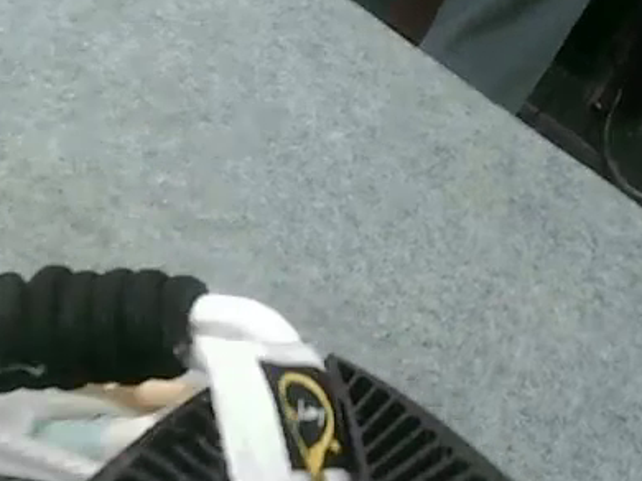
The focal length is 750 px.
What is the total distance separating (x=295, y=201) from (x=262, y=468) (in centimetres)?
32.5

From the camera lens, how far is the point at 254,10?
0.485 metres

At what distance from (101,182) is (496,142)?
24.8cm

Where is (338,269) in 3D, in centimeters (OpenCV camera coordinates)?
(0.9, 1.6, 40.1)

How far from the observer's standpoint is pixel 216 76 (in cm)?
44.9

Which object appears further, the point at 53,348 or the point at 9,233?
the point at 9,233

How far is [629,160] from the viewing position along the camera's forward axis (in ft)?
5.079

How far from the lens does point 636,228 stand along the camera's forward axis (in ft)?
1.570

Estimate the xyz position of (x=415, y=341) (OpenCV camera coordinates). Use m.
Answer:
(0.050, 0.053, 0.390)

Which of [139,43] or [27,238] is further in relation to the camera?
[139,43]

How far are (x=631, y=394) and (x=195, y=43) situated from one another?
32.6 centimetres

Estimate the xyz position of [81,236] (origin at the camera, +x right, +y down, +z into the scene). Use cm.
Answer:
(-11.7, -0.2, 37.2)

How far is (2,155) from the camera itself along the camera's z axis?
1.258ft

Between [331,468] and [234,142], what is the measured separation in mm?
339

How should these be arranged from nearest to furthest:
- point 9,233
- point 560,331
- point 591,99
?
point 9,233, point 560,331, point 591,99

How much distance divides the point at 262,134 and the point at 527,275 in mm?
176

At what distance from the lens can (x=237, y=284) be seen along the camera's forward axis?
1.249 feet

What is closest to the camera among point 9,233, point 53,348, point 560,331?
point 53,348

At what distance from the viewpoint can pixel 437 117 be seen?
0.481 metres

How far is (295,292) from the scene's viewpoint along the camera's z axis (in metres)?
0.387

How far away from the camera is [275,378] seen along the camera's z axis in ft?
0.352

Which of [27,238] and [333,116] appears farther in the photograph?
[333,116]

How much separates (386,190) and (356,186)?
19 millimetres
